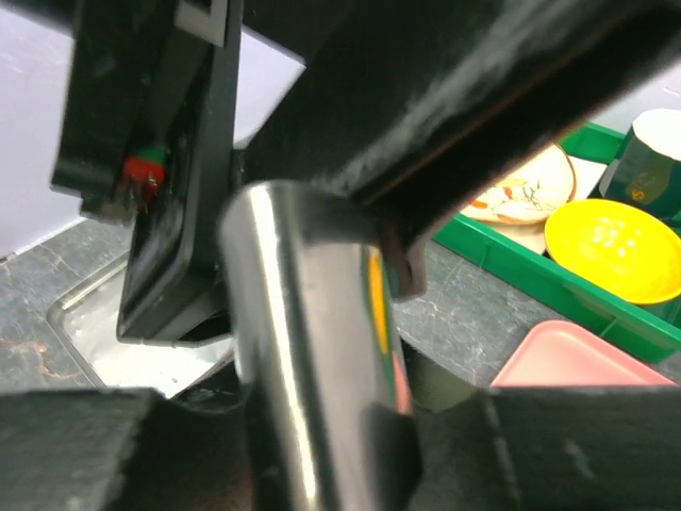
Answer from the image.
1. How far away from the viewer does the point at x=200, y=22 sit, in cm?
about 6.5 centimetres
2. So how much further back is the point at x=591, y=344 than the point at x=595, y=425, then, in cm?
about 34.0 centimetres
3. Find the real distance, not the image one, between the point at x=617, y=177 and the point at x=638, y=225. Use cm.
about 5.5 centimetres
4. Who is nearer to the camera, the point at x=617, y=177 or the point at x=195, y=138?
the point at x=195, y=138
